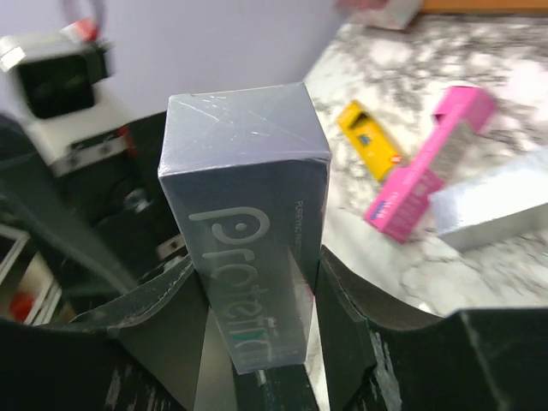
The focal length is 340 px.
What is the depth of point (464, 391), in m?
0.036
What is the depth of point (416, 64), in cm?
44.1
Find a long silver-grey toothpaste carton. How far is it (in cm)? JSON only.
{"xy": [244, 167], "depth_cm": 8.2}
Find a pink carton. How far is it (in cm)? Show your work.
Position in the image: (465, 109)
Edge pixels: (381, 231), (479, 88)
Apparent size = √((479 - 381)² + (231 - 88)²) = 173 px
Real size ≈ 15.8 cm
Depth = focal length · real size / apparent size = 340 · 15.8 / 173 = 31.1 cm
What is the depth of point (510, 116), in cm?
30.5
